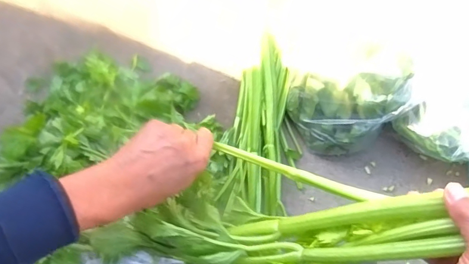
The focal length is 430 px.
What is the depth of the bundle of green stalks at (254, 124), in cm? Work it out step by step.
Edges: (270, 36), (256, 212)
Actual size ≈ 38.3 cm
Apparent size = sqrt((270 - 256)^2 + (212 - 36)^2) = 177 px
Distance from the camera = focal length * actual size / apparent size = 430 * 38.3 / 177 = 93.0 cm
